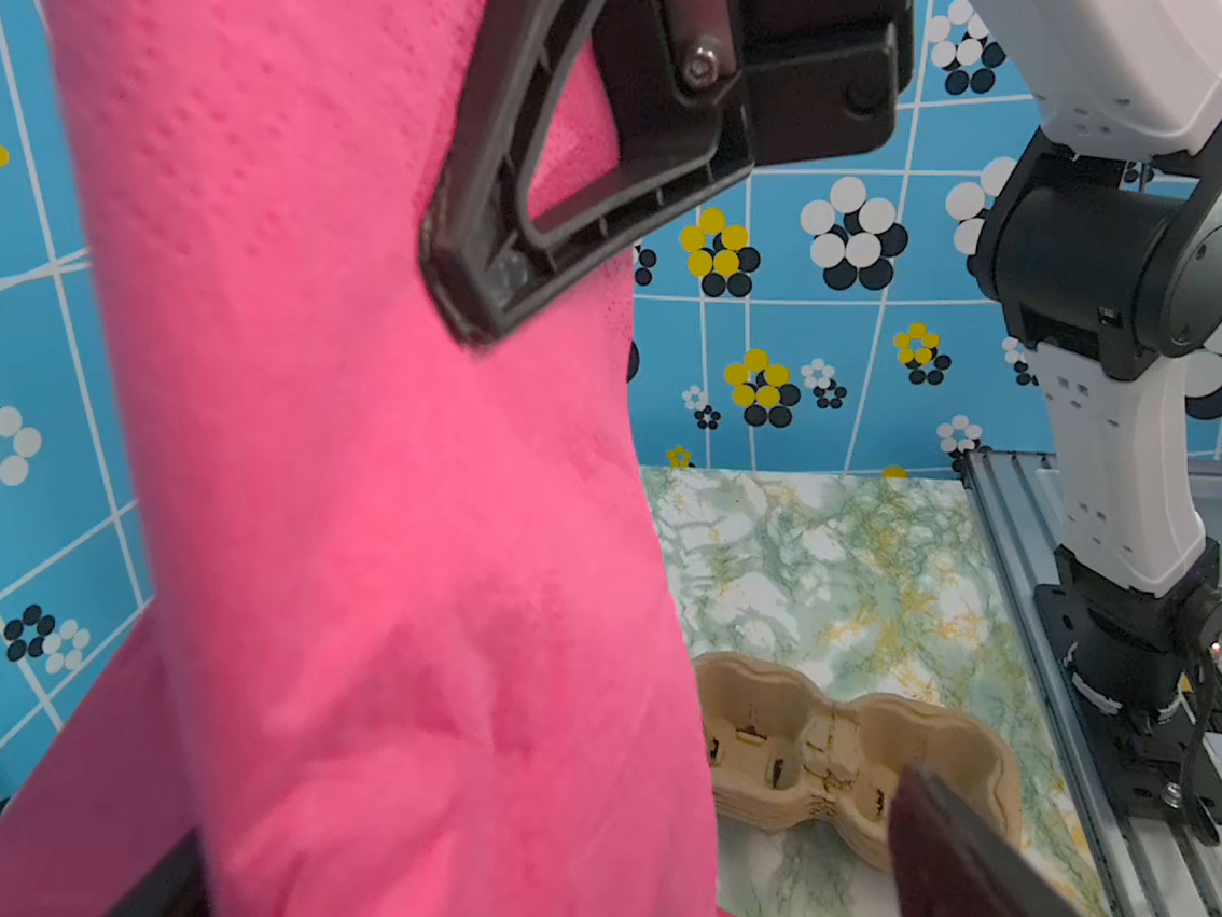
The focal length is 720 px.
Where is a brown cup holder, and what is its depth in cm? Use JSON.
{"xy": [808, 760], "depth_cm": 46.6}
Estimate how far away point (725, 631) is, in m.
0.65
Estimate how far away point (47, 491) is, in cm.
57.3
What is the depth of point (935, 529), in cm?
73.6
